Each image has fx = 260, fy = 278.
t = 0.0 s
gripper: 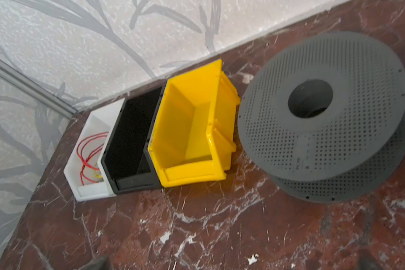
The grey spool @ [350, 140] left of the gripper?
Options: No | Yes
No

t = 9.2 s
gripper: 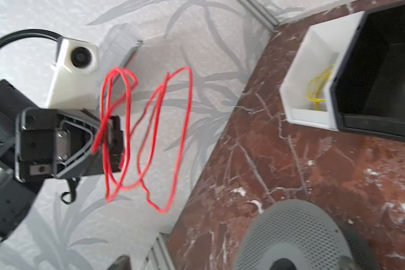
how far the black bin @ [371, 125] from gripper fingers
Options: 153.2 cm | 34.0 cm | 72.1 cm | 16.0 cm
34.0 cm

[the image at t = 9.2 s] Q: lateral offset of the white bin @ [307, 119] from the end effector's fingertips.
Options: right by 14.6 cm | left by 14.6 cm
right by 14.6 cm

